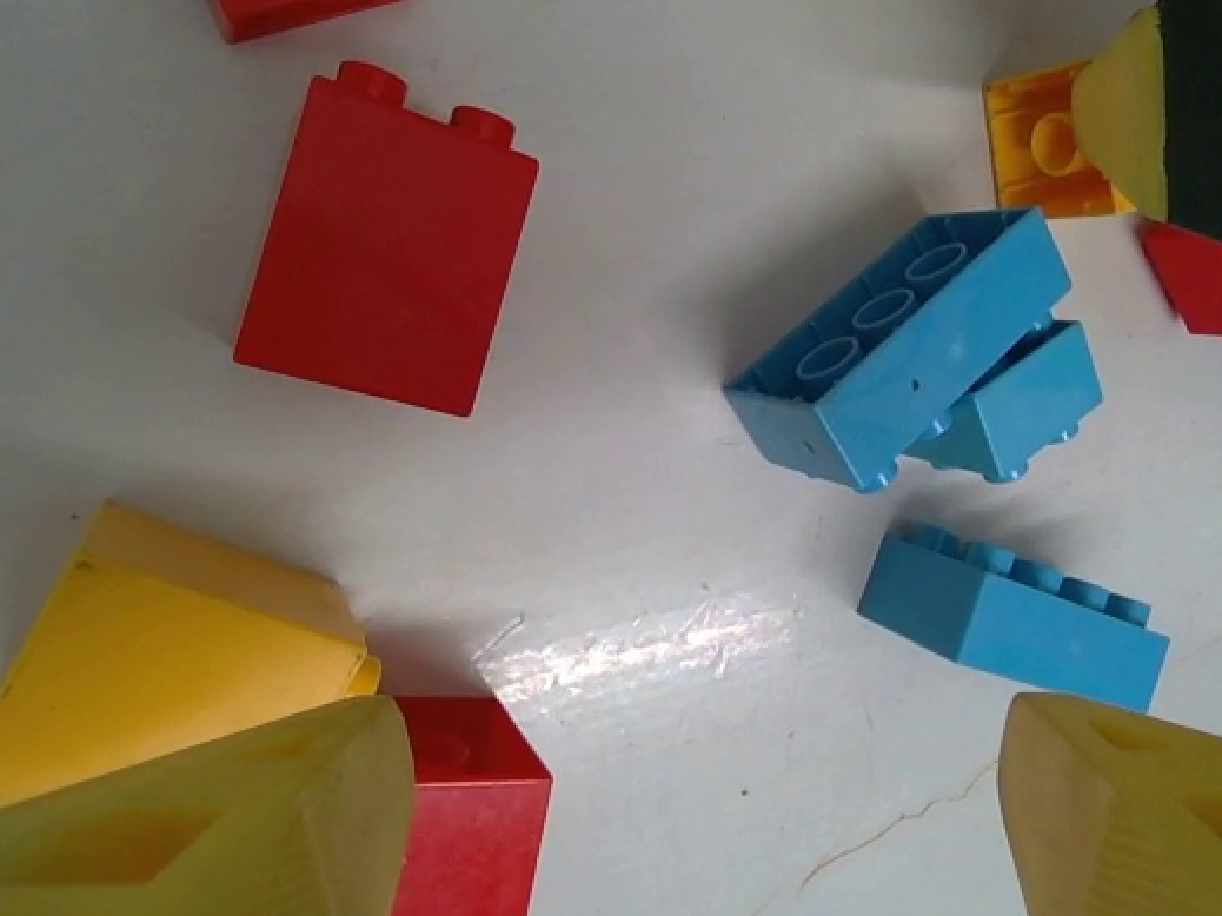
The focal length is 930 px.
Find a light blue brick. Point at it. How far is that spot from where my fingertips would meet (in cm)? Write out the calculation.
Where the fingertips would meet: pixel (704, 743), depth ~ 9.4 cm
Light blue brick: pixel (1030, 406), depth ~ 18.0 cm
Forward = object depth - fingertip depth = 18.0 - 9.4 = 8.6 cm
Right of the fingertips ~ 6.5 cm
Down from the fingertips ~ -3.3 cm
Straight-line distance = sqrt(forward**2 + right**2 + down**2) = sqrt(8.6**2 + 6.5**2 + (-3.3)**2) = 11.3 cm
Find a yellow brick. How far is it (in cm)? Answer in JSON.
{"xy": [173, 641], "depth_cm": 11.6}
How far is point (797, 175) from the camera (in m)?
0.187
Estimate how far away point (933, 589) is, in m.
0.190
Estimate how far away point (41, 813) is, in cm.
6.9
